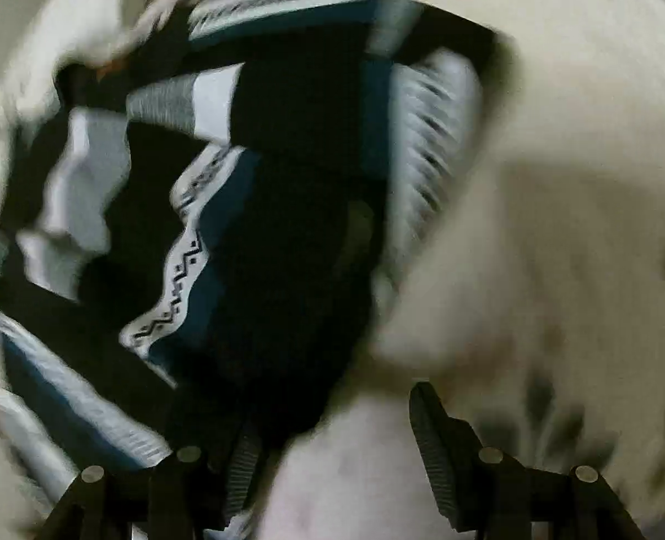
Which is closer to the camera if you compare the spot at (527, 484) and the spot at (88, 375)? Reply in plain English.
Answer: The spot at (527, 484) is closer.
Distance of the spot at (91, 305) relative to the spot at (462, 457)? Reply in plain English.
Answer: That's roughly 16.2 centimeters.
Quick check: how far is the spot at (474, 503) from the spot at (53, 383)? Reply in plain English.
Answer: It's about 20.9 centimeters.
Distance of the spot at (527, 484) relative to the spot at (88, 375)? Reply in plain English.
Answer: roughly 18.2 centimeters
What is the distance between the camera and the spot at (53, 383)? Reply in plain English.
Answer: Roughly 13.8 centimeters from the viewpoint.
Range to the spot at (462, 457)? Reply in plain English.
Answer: The camera is 7.0 centimeters from the spot at (462, 457).
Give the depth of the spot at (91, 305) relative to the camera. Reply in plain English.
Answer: It's roughly 13.1 centimeters from the lens.
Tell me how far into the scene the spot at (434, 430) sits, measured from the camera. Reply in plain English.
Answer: 8.1 centimeters or so.
